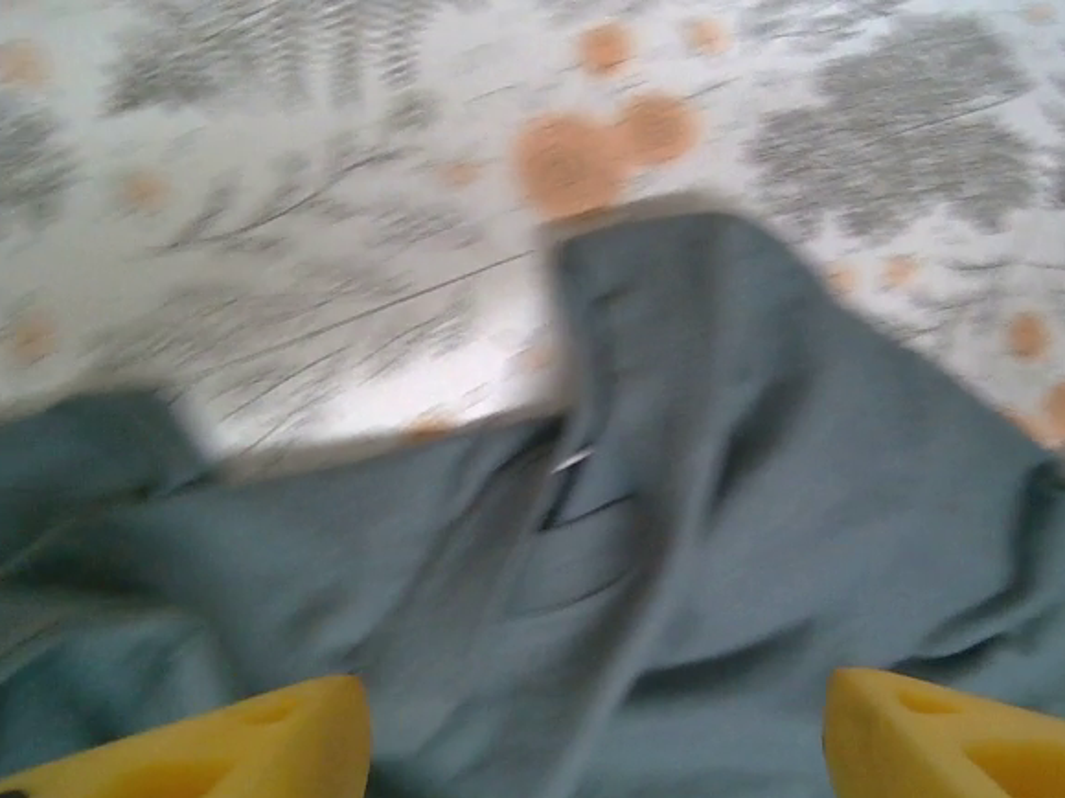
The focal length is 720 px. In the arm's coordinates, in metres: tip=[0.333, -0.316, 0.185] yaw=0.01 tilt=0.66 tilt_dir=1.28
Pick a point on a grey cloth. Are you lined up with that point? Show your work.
Grey cloth: pixel (598, 644)
Spot straight below the gripper: (490, 619)
Gap right in the image ≈ 0.038 m
Gap up in the image ≈ -0.008 m
Image right, in the arm's axes = (cos(yaw), sin(yaw)) = (cos(0.01), sin(0.01)) = (1.000, 0.010)
Image up, in the arm's axes = (-sin(yaw), cos(yaw)) = (-0.010, 1.000)
Move = gap right * image right + gap up * image up = 0.038 * (1.000, 0.010) + (-0.008) * (-0.010, 1.000) = (0.038, -0.008) m
New position = tip + move = (0.333, -0.316) + (0.038, -0.008) = (0.371, -0.324) m
Distance to move = sqrt(0.038^2 + (-0.008)^2) = 0.039 m
Lined up (within 0.02 m)? 0.039 >= 0.02, so no
